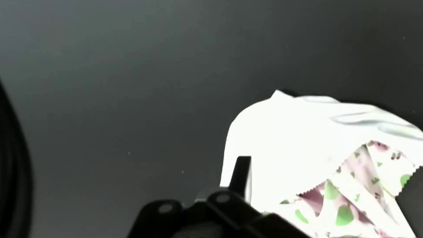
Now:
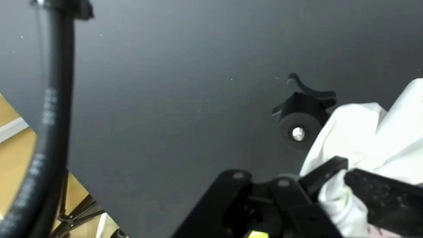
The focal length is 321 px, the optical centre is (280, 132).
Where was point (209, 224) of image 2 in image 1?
on the gripper
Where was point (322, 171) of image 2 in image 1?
on the gripper
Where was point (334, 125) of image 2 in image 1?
moved
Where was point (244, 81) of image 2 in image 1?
[143, 161]
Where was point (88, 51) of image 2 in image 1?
out of view
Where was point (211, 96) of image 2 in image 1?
[103, 161]
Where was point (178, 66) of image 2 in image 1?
[65, 117]
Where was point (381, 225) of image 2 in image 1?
on the gripper
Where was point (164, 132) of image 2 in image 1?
[50, 176]
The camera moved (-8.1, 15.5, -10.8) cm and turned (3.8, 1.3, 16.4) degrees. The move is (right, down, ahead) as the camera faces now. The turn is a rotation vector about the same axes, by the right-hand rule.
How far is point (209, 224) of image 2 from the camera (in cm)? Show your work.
Match in image 1: it moves with the camera, so can't triangulate
Estimated depth ≈ 9.8 cm
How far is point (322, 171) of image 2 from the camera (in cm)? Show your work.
Match in image 1: it moves with the camera, so can't triangulate
Estimated depth ≈ 13.8 cm
